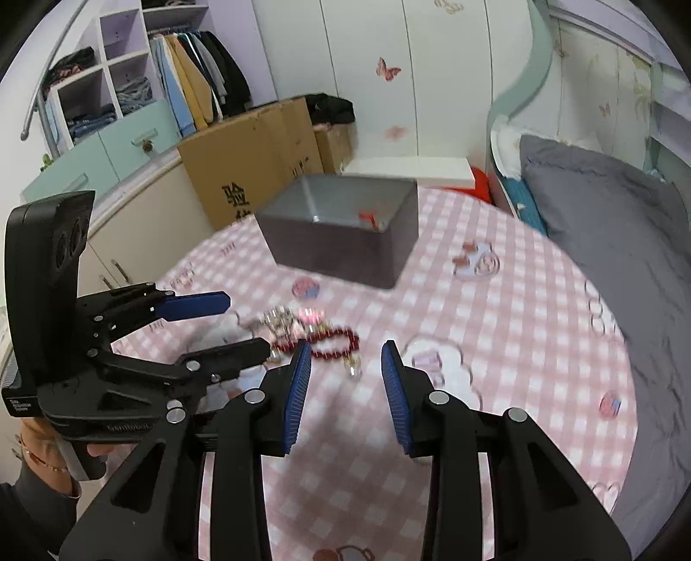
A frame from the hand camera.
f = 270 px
What's the z-distance of the spot at pixel x=494, y=110 from the camera?
(a) 47.1 centimetres
(b) 93.4 centimetres
b
Range to the spot at pixel x=207, y=118?
(a) 90.6 centimetres
(b) 143.5 centimetres
a
What depth would a depth sensor at the camera report for the spot at pixel x=372, y=222?
(a) 16.6 centimetres
(b) 29.8 centimetres
b
how far the spot at pixel x=225, y=87 from the spot at pixel x=494, y=110
(a) 60.0 centimetres
(b) 27.6 centimetres
(c) 130.4 centimetres
(d) 283.5 centimetres
c
How far away from the viewer does the spot at pixel x=219, y=130 sit?
(a) 112.5 centimetres
(b) 26.5 centimetres
(c) 69.5 centimetres
(d) 42.9 centimetres
c
For this photo, is the spot at pixel x=232, y=321 or the spot at pixel x=225, y=87 closer to the camera?
(a) the spot at pixel x=232, y=321
(b) the spot at pixel x=225, y=87
a
